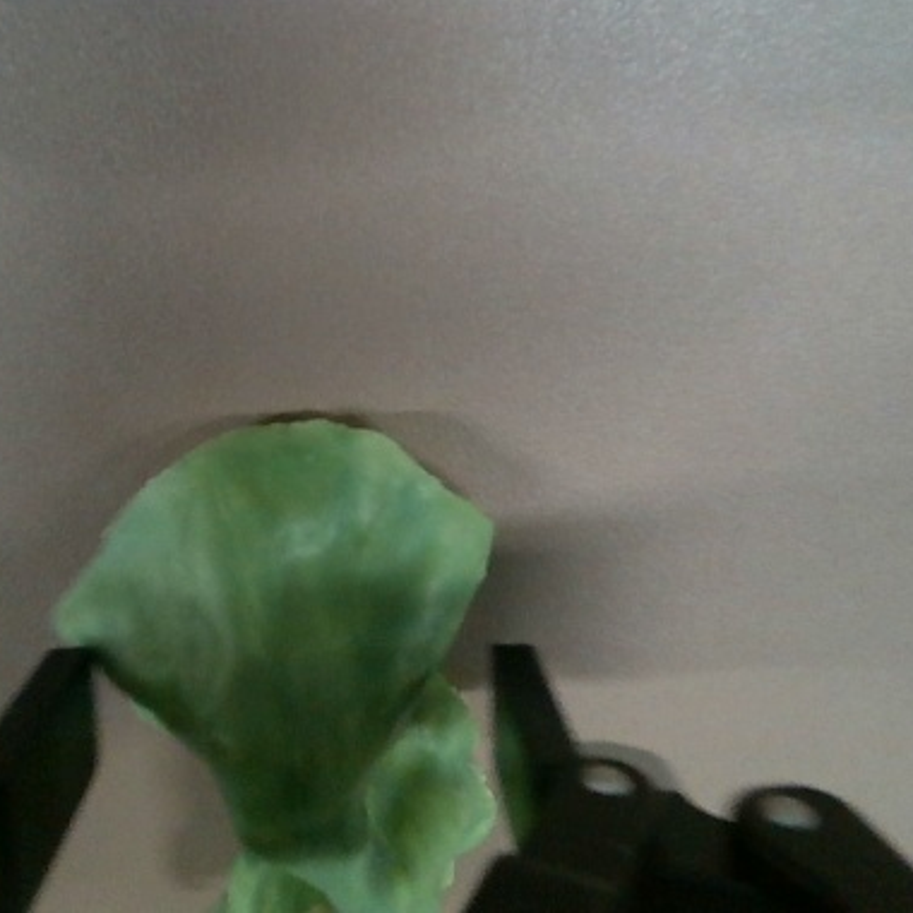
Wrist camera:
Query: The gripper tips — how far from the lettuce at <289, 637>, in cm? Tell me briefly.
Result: The lettuce at <289, 637> lies roughly 3.9 cm from the fingertips.
